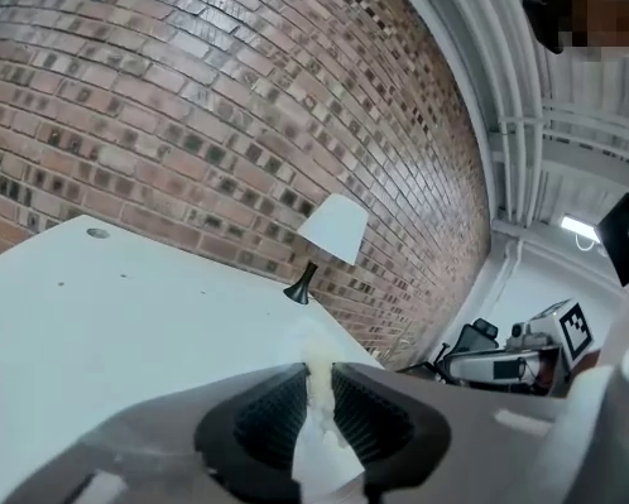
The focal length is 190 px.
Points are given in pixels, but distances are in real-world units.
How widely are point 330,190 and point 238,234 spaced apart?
368 millimetres

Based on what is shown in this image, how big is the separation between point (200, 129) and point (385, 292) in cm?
119.5

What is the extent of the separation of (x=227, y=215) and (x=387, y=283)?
37.43 inches

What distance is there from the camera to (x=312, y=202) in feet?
2.237

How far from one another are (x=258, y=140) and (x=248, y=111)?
0.091 m

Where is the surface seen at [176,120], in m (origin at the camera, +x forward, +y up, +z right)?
(0.390, 0.355, -0.360)

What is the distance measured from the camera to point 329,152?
646mm

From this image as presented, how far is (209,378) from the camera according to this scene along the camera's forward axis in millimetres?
189

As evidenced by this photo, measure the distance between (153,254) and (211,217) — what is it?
196 millimetres

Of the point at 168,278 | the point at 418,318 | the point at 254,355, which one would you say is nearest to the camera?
the point at 254,355

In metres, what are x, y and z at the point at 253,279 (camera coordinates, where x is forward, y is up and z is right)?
(0.594, -0.089, -0.198)

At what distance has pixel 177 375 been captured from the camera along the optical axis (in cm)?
16.6

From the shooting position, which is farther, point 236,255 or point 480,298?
point 480,298

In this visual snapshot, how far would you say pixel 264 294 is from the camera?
531 mm

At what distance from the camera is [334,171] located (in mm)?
682

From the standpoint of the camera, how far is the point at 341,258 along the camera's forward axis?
553 millimetres

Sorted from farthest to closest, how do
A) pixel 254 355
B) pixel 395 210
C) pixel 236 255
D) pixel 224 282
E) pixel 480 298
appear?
pixel 480 298
pixel 395 210
pixel 236 255
pixel 224 282
pixel 254 355

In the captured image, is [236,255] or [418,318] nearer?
[236,255]

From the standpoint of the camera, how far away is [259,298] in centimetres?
48.9

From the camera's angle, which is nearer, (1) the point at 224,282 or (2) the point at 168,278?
(2) the point at 168,278

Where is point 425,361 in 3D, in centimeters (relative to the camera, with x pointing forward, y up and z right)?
(265.6, -182.3, 188.1)

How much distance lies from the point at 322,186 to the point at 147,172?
1.801 feet

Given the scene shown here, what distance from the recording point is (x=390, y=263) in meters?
1.058
